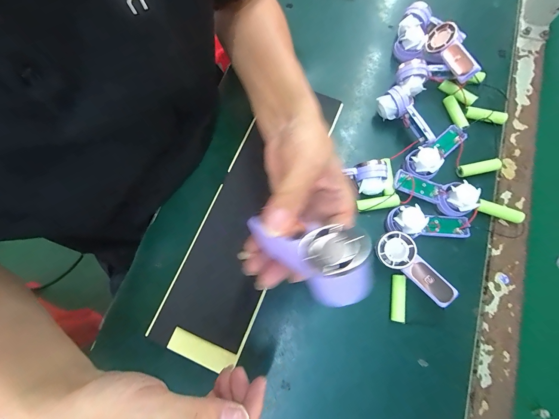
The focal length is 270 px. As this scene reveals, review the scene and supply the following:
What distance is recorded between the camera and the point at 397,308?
300 mm

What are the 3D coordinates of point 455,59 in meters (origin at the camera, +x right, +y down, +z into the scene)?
(0.240, -0.204, 0.373)

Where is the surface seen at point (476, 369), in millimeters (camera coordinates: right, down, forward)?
(207, 168, 288)

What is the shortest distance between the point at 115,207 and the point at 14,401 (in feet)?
0.568

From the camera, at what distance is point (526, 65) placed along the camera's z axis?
1.355 ft

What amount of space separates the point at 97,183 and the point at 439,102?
0.451m

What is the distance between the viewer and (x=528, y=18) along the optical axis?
439 millimetres

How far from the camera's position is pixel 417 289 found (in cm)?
31.2

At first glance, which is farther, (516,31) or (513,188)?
(516,31)

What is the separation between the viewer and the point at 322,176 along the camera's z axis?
225 mm

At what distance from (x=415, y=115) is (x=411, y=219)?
0.458 ft

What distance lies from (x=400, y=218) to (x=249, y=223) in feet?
0.603

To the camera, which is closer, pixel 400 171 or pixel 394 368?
pixel 394 368

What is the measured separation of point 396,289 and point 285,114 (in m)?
0.223

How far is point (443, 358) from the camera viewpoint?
0.960 feet

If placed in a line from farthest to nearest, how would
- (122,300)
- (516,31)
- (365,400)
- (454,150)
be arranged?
(516,31) > (454,150) > (122,300) > (365,400)

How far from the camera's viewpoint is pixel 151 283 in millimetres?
328

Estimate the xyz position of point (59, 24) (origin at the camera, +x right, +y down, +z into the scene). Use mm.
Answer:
(-141, -118, 175)

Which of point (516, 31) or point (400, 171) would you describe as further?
point (516, 31)

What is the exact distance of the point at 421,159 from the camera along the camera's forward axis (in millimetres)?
329

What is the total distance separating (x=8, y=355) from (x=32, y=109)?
18.4 centimetres

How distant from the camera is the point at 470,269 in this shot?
1.042ft

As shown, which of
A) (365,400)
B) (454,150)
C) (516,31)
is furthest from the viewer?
(516,31)
